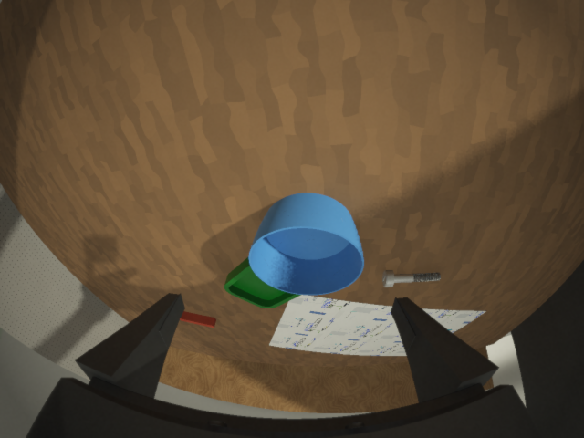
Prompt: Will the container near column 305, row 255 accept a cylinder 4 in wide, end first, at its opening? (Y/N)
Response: N

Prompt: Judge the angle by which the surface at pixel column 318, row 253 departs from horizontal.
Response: 0 degrees

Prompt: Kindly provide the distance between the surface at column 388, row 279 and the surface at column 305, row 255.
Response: 3 in

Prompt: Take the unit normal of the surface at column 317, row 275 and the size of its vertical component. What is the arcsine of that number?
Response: 7 degrees

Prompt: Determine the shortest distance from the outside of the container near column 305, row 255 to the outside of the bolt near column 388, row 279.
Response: 2 in

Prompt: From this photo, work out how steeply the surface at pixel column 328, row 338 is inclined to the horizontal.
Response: 0 degrees

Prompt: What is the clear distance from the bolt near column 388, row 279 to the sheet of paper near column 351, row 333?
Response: 2 in

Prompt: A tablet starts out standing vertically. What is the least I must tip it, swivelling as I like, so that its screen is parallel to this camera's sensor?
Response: 46 degrees

